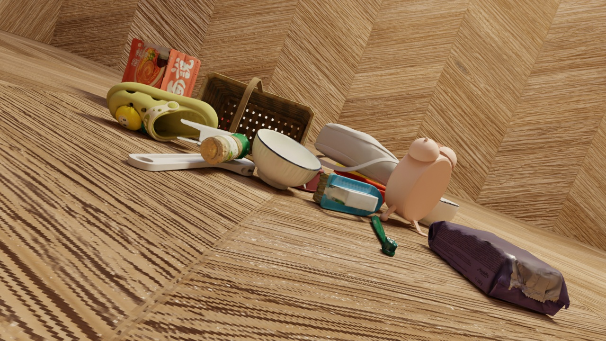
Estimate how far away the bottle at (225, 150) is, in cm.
64.4
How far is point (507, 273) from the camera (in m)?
0.56
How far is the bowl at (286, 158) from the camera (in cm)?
70.7
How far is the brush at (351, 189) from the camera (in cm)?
70.5
